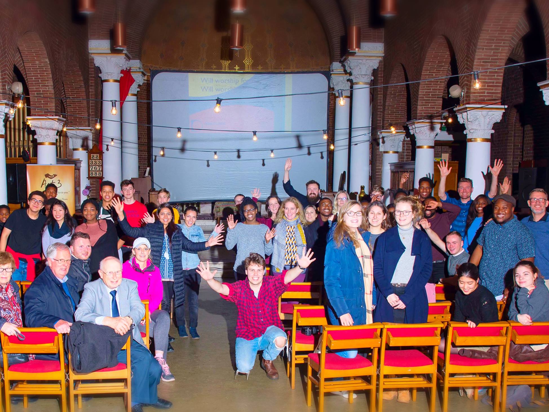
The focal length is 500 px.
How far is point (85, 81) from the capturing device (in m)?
13.6

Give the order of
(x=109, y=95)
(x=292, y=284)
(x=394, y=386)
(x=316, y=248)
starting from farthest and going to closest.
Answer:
1. (x=109, y=95)
2. (x=316, y=248)
3. (x=292, y=284)
4. (x=394, y=386)

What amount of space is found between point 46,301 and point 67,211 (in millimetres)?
2102

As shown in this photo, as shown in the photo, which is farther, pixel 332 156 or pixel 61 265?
pixel 332 156

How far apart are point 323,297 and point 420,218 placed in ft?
4.51

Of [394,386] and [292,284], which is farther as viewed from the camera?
[292,284]

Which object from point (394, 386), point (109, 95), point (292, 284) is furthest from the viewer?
point (109, 95)

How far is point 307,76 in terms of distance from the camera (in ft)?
53.2

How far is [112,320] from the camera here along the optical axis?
140 inches

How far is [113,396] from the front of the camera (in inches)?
160

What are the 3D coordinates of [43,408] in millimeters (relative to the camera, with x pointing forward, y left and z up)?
(3868, 1807, -1583)

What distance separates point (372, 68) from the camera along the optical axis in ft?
43.1

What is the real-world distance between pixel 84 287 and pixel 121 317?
1.47 ft

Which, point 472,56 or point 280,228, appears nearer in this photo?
point 280,228

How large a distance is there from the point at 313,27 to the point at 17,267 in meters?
13.9

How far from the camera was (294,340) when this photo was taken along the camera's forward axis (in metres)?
4.19

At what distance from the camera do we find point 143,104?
16.9 meters

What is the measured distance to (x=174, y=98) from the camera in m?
16.1

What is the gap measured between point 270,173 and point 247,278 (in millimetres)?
12694

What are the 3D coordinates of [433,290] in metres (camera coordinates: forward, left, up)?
(5.04, -1.61, -0.85)

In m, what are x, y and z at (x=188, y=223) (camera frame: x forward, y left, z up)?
(5.56, 0.96, -0.19)

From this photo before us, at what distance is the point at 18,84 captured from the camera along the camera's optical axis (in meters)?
10.3

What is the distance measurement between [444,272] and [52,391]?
4.38m
